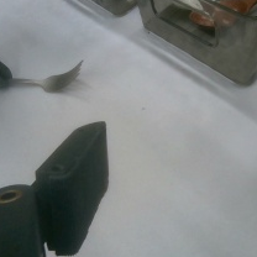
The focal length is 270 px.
[request] nearer the camera? the spot at pixel column 60, row 19 or the spot at pixel column 29, row 97
[reply] the spot at pixel column 29, row 97
[request] Of the fork @ column 52, row 79 and the spot at pixel column 182, row 1, which lies nearer to the camera?
[reply] the spot at pixel column 182, row 1
[request] So how far away from us is the spot at pixel column 188, row 148 in this picture? Give it in centimetres. A rough figure will do.
[reply] 22 cm
[request] Along the viewing direction, how far away is the spot at pixel column 1, row 73? Give it in centimetres. A rough figure will do.
[reply] 31 cm
[request] How much distance lies between the spot at pixel column 188, row 148 and the fork @ column 52, row 79, point to point? Give it in centimetres. A rough figure will do.
[reply] 17 cm
[request] Can you estimate how far the spot at pixel column 203, row 155 is from the spot at pixel column 60, row 19? Give it in centimetres. A rough figure will do.
[reply] 27 cm
[request] what is distance between the spot at pixel column 1, row 73 and the spot at pixel column 237, row 159
Give it in centimetres. A rough figure will do.
[reply] 26 cm
[request] Is the spot at pixel column 203, row 155 out past 10 cm from the camera? Reply YES or NO.
[reply] YES
